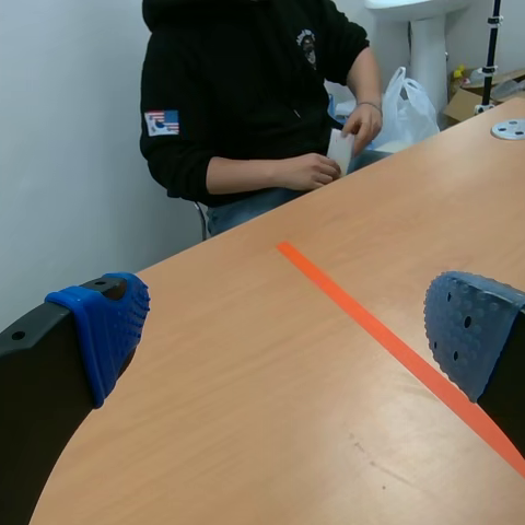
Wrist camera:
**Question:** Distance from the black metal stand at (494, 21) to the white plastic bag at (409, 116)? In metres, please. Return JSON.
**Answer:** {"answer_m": 0.496}

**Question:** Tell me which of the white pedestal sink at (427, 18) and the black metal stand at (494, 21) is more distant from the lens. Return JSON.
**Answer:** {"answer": "white pedestal sink"}

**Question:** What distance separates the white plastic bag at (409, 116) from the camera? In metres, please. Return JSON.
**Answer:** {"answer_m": 1.851}

